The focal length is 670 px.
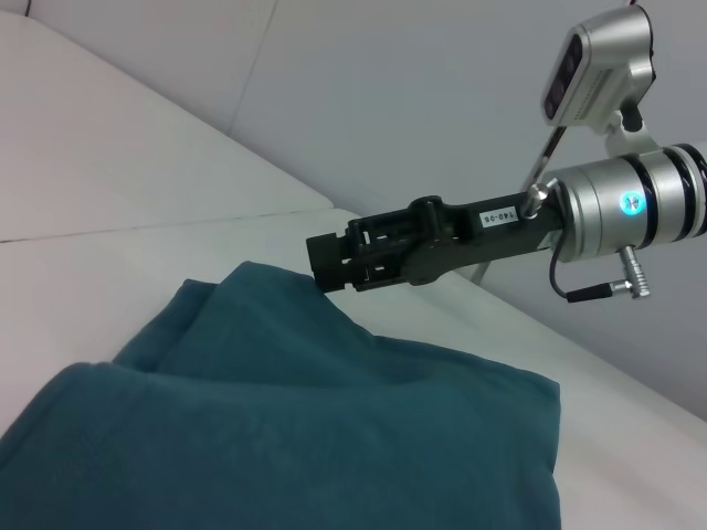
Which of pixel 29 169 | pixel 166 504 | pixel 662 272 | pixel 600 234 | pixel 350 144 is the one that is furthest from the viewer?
pixel 350 144

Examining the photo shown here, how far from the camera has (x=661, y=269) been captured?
0.680 m

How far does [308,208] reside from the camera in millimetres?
766

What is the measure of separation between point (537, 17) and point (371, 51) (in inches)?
7.49

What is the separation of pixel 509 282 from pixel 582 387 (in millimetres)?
167

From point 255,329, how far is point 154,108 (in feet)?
1.715

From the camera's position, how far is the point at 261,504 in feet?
0.991

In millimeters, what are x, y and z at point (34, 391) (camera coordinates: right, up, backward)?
(-143, -56, -313)

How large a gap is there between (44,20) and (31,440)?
91.3 cm

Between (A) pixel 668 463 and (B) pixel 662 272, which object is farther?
(B) pixel 662 272

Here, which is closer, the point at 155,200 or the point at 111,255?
the point at 111,255

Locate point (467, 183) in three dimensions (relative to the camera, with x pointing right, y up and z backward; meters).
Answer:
(0.136, 0.096, -0.754)

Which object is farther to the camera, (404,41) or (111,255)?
(404,41)

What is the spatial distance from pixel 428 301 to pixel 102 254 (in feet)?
1.036

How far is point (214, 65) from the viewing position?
0.897 metres

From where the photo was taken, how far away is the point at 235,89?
888mm

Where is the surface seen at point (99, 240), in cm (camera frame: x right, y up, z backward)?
(-17.3, 2.1, -47.7)

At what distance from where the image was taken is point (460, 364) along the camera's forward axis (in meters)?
0.500

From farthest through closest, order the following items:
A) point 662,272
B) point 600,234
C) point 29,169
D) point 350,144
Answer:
1. point 350,144
2. point 662,272
3. point 29,169
4. point 600,234

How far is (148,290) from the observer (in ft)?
1.446

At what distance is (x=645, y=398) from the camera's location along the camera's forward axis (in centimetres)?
66.7

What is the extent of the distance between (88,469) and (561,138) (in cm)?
57.0

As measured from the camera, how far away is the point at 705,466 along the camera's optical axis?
0.575 metres
